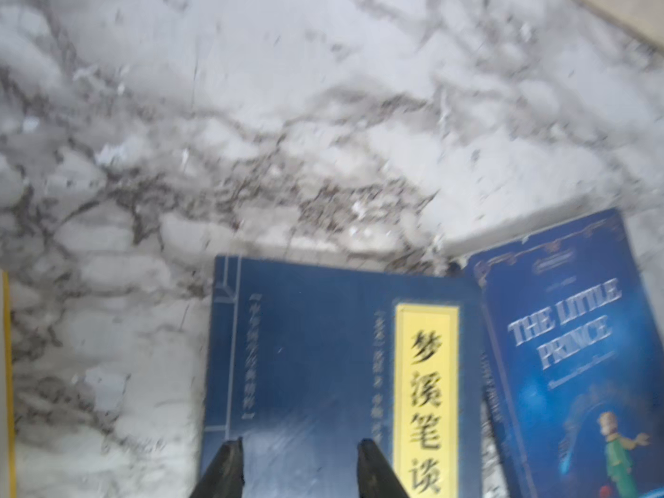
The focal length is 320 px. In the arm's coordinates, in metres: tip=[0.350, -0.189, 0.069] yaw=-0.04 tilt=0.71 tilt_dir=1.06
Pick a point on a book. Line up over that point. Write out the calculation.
Book: at (606, 480)
Going straight down, the gripper lands at: (257, 416)
Offset right in the picture ≈ 0.217 m
Offset up in the picture ≈ -0.053 m
Picture right, in the arm's axes = (cos(yaw), sin(yaw)) = (cos(-0.04), sin(-0.04)) = (0.999, -0.040)
Picture up, in the arm's axes = (-sin(yaw), cos(yaw)) = (0.040, 0.999)
Move = offset right × picture right + offset up × picture up = 0.217 × (0.999, -0.040) + (-0.053) × (0.040, 0.999) = (0.215, -0.062) m
New position = tip + move = (0.350, -0.189) + (0.215, -0.062) = (0.565, -0.251) m
Distance to move = √(0.215² + (-0.062)²) = 0.224 m
Lined up already (within 0.02 m)? 0.224 ≥ 0.02, so no
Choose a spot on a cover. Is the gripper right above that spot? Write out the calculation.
Cover: at (344, 354)
Going straight down, the gripper lands at: (257, 416)
Offset right in the picture ≈ 0.037 m
Offset up in the picture ≈ 0.023 m
Picture right, in the arm's axes = (cos(yaw), sin(yaw)) = (cos(-0.04), sin(-0.04)) = (0.999, -0.040)
Picture up, in the arm's axes = (-sin(yaw), cos(yaw)) = (0.040, 0.999)
Move = offset right × picture right + offset up × picture up = 0.037 × (0.999, -0.040) + 0.023 × (0.040, 0.999) = (0.038, 0.021) m
New position = tip + move = (0.350, -0.189) + (0.038, 0.021) = (0.388, -0.168) m
Distance to move = √(0.038² + 0.021²) = 0.043 m
Lined up (within 0.02 m)? 0.043 ≥ 0.02, so no
